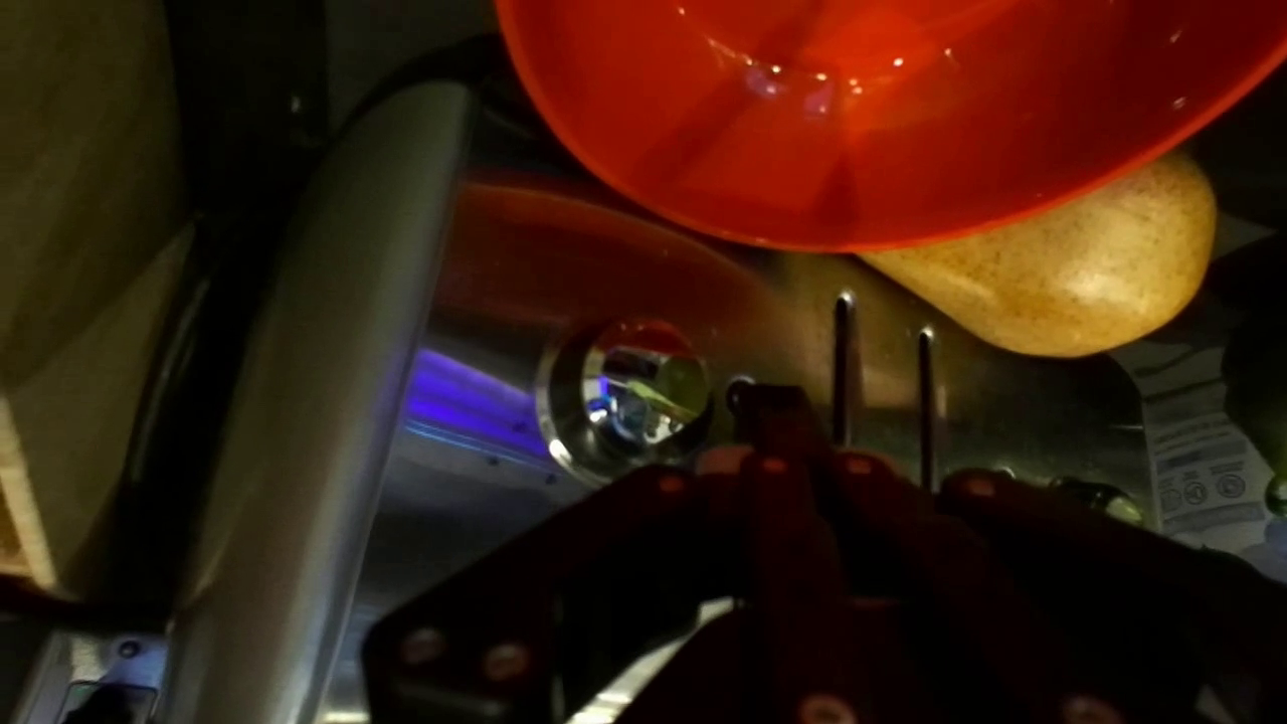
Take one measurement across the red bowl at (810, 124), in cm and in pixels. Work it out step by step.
Physical span ≈ 12.3 cm
Edge pixels: (550, 125), (1202, 125)
Span in the image = 1202 − 550 = 652 px
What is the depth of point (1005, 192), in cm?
16.3
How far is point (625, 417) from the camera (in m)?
0.154
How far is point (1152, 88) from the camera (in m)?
0.140
